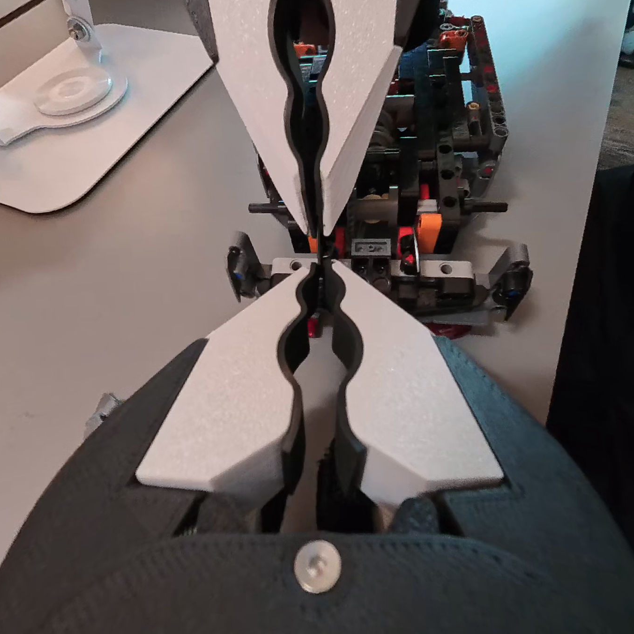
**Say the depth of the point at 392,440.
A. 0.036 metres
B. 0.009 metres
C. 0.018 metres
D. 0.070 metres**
D

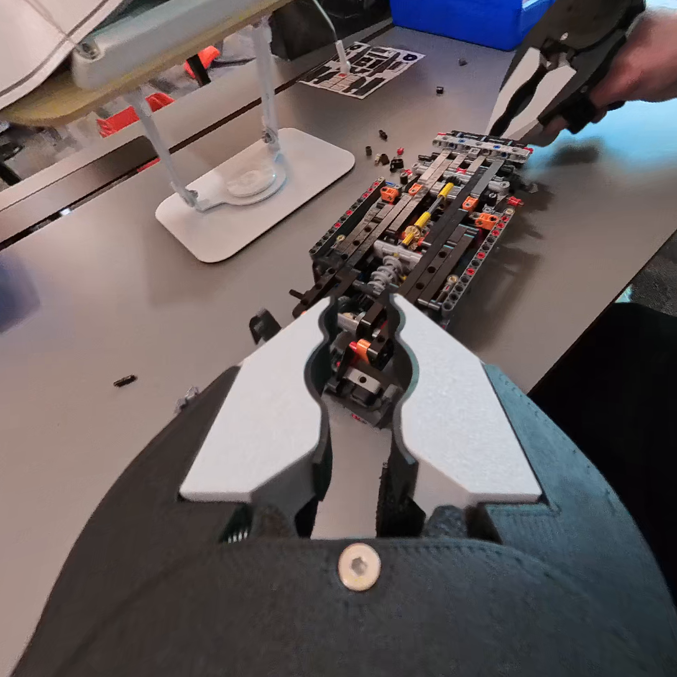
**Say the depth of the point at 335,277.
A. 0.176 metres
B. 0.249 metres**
B

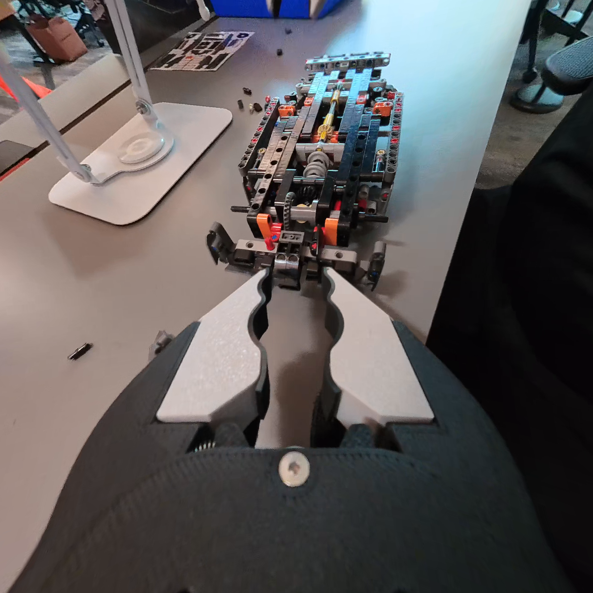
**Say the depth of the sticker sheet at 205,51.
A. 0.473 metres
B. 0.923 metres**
A

